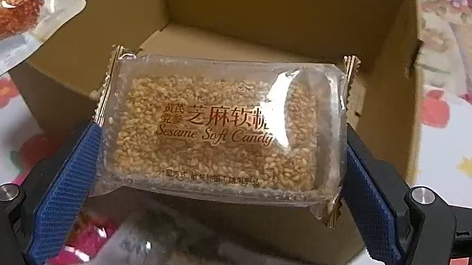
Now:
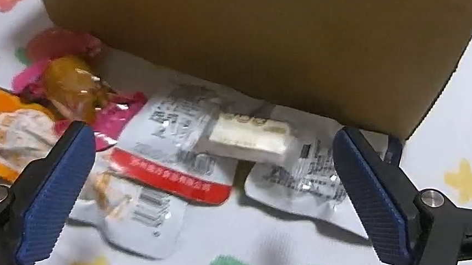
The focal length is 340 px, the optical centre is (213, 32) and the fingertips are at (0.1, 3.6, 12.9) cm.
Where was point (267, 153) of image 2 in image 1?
out of view
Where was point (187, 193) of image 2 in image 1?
out of view
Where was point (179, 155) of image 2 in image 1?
out of view
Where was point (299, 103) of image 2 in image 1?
[243, 239]
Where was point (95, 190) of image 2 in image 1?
out of view
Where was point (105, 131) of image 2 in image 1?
[84, 249]
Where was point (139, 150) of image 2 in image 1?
out of view
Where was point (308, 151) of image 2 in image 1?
out of view
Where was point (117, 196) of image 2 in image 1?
out of view
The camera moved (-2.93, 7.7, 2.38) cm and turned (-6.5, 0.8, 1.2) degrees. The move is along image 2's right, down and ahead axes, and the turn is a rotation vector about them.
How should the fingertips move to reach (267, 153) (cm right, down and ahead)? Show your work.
In image 1: out of view, so can't triangulate
Estimated depth: about 15.4 cm
Right of the camera: about 2.6 cm
Down from the camera: about 5.8 cm
From the fingertips = (right, down, depth) - fingertips = (2.6, 5.8, 15.4) - (0.1, 3.6, 12.9) = (2.5, 2.2, 2.5) cm
If I closed now, would that point be between the fingertips? no
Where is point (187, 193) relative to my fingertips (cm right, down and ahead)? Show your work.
In image 1: out of view, so can't triangulate
Estimated depth: about 16.4 cm
Right of the camera: about -1.4 cm
Down from the camera: about 8.5 cm
From the fingertips = (right, down, depth) - fingertips = (-1.4, 8.5, 16.4) - (0.1, 3.6, 12.9) = (-1.5, 4.9, 3.5) cm
If I closed now, would that point be between the fingertips? no
